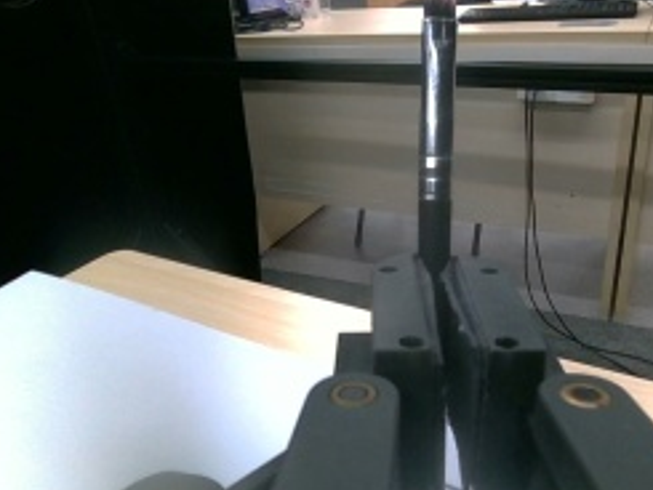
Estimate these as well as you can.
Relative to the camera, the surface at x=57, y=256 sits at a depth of 46.1 inches.
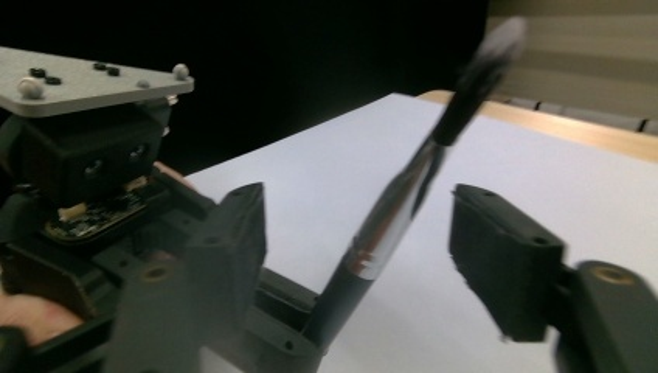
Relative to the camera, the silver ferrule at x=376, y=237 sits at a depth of 3.5 inches.
